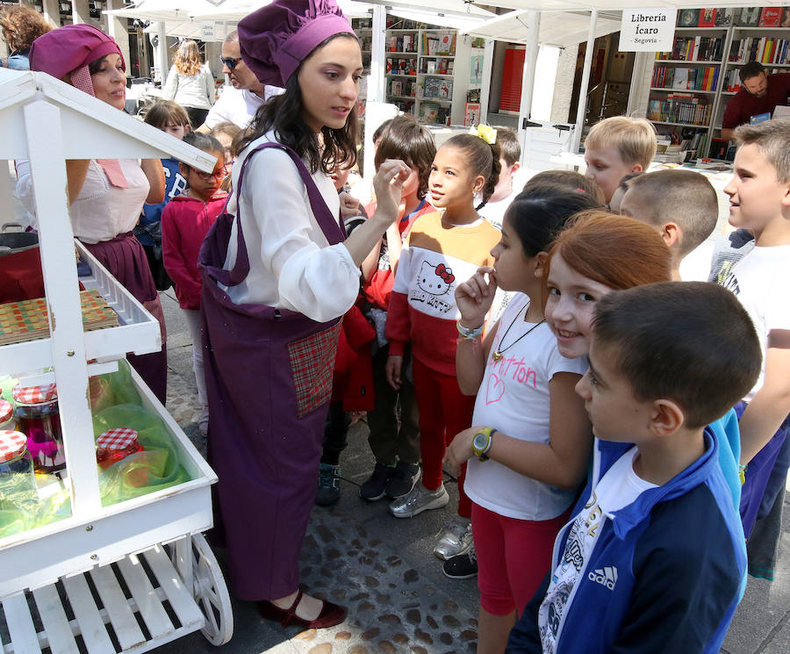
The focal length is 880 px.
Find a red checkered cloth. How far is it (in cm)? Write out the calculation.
Position in the image: (313, 368)
Edge pixels: (303, 416), (320, 332)
Span in the image = sqrt((320 - 303)**2 + (416 - 332)**2) = 86 px
Real span ~ 21.7 cm
Depth = focal length * real span / span in the image = 880 * 21.7 / 86 = 222.0 cm
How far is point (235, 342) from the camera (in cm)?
212.7
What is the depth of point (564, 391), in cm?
183.2
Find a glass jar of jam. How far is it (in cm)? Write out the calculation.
Position in the image: (40, 426)
Edge pixels: (31, 386), (53, 471)
Span in the image = sqrt((53 - 31)**2 + (471 - 386)**2) = 88 px
Real span ~ 20.6 cm
Depth = focal length * real span / span in the image = 880 * 20.6 / 88 = 206.0 cm
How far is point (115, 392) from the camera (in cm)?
235.4
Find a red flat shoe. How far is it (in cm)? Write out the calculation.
Position in the image: (291, 617)
Edge pixels: (258, 609), (345, 617)
Span in the image = sqrt((345 - 258)**2 + (617 - 609)**2) = 87 px
Real span ~ 23.9 cm
Depth = focal length * real span / span in the image = 880 * 23.9 / 87 = 241.7 cm
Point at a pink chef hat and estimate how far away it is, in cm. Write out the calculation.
Position in the image: (70, 49)
Edge pixels: (30, 57), (114, 41)
Span in the image = sqrt((114 - 30)**2 + (57 - 41)**2) = 86 px
Real span ~ 23.2 cm
Depth = focal length * real span / span in the image = 880 * 23.2 / 86 = 237.4 cm
